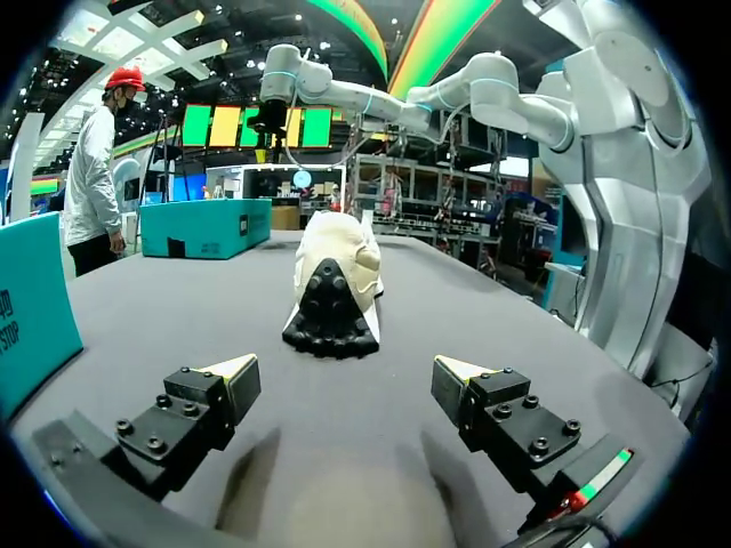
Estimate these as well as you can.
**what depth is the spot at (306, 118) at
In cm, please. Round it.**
It's 427 cm away.

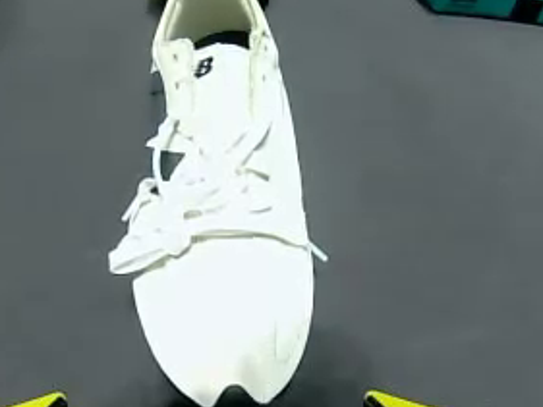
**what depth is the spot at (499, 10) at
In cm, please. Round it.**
It's 42 cm away.

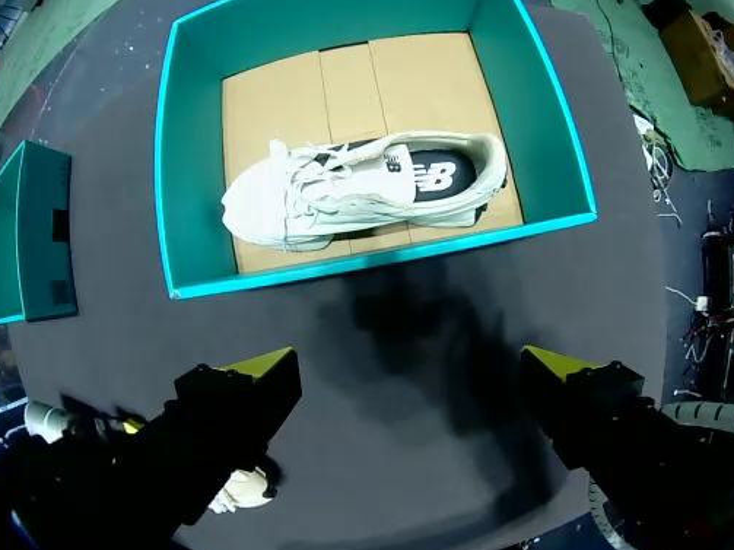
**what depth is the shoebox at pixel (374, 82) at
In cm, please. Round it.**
It's 33 cm away.

